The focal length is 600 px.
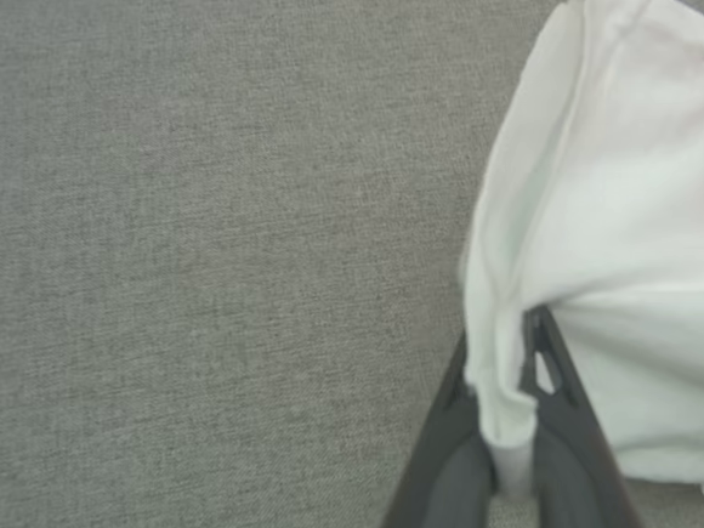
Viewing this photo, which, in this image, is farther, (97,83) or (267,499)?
(97,83)

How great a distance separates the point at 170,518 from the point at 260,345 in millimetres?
52

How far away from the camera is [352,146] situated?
214 millimetres

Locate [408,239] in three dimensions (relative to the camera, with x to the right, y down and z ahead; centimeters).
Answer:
(1.9, -0.8, 19.6)

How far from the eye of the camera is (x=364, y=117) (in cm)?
22.0

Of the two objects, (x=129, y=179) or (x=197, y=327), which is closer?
(x=197, y=327)

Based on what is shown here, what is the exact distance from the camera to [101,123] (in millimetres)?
229

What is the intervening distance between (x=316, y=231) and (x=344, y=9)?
0.10 meters

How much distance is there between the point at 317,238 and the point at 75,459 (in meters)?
0.09

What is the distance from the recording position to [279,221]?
204mm

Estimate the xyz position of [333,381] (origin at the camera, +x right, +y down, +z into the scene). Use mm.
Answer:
(-5, 35, 179)

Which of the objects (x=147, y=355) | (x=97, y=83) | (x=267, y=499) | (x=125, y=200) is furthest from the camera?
(x=97, y=83)

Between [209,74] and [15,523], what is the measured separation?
156 millimetres

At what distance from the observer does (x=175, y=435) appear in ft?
0.59

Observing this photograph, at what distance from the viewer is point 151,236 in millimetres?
206

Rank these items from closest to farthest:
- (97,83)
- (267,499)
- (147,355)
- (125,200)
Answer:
1. (267,499)
2. (147,355)
3. (125,200)
4. (97,83)

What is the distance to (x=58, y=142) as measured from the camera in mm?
228

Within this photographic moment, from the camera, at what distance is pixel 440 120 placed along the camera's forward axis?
0.22 meters

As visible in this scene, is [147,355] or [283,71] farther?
[283,71]

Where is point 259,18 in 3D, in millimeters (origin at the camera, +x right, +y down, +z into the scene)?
(-35, -97, 248)

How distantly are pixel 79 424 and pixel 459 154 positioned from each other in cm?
14.3

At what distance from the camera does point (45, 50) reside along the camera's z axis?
0.25m
